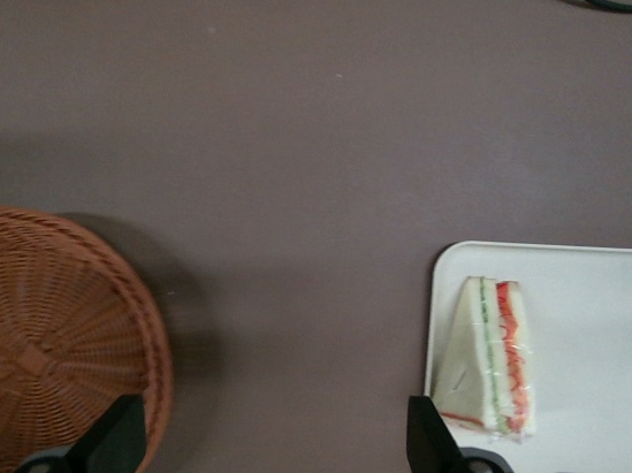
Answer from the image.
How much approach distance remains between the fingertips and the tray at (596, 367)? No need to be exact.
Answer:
252 mm
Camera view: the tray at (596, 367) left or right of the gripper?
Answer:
right
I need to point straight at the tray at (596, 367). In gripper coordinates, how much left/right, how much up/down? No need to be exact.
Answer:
right 289 mm / down 96 mm
